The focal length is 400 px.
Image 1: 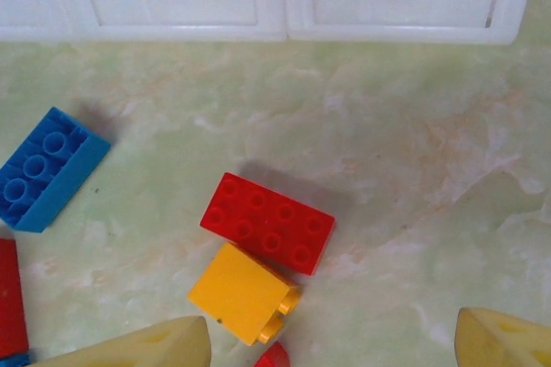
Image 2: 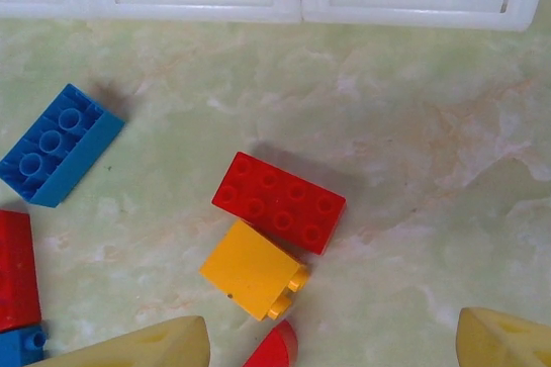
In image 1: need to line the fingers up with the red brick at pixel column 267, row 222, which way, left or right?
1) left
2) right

1

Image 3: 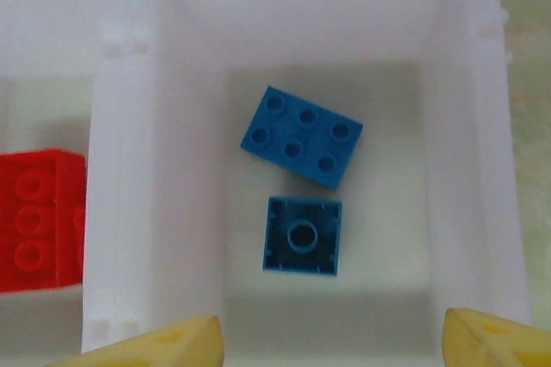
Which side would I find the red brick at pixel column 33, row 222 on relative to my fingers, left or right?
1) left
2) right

1

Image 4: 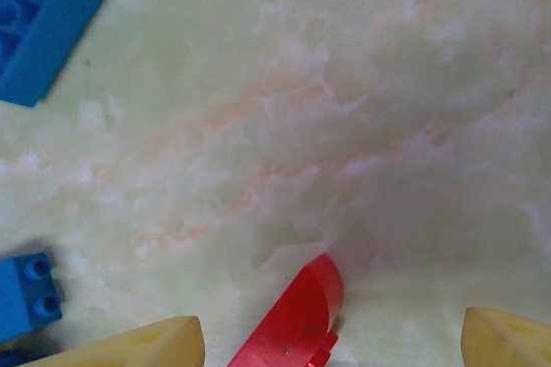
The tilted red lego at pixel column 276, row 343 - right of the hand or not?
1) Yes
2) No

2

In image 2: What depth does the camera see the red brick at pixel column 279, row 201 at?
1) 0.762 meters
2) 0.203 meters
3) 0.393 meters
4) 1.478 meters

2

